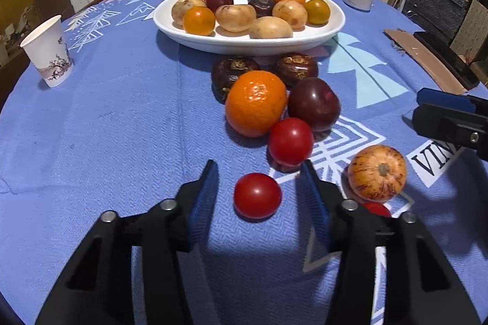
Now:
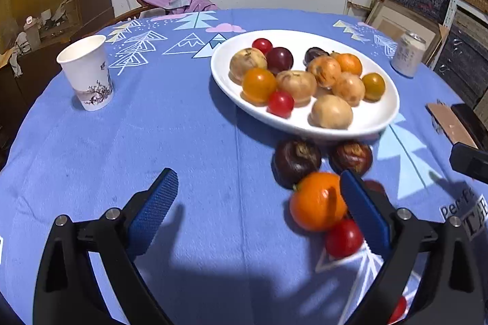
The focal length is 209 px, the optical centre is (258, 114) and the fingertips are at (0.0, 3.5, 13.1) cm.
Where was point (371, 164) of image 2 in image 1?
[317, 71]
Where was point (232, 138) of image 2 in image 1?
[174, 70]
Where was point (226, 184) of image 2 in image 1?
[167, 109]
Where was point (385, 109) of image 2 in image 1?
[330, 25]
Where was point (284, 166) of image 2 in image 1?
[219, 79]
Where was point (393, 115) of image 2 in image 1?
[338, 28]
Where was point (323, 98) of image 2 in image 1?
[260, 19]
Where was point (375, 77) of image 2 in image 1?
[317, 2]
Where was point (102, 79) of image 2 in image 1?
[61, 53]
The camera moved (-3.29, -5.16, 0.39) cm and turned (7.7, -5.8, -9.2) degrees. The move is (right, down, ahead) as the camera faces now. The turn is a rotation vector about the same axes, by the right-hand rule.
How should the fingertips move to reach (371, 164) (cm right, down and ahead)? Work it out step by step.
In image 1: (317, 71)
Lens distortion: too large to triangulate
Depth by eye ~ 17.4 cm
Right of the camera ~ 10.8 cm
Down from the camera ~ 4.8 cm
Offset = (right, down, depth) - fingertips = (10.8, 4.8, 17.4) - (0.0, 3.5, 13.1) = (10.8, 1.3, 4.3) cm
Between the fingers? no
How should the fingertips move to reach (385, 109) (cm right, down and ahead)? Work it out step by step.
In image 1: (330, 25)
Lens distortion: too large to triangulate
Depth by eye ~ 23.2 cm
Right of the camera ~ 16.3 cm
Down from the camera ~ -0.6 cm
Offset = (right, down, depth) - fingertips = (16.3, -0.6, 23.2) - (0.0, 3.5, 13.1) = (16.3, -4.1, 10.1) cm
Between the fingers? no
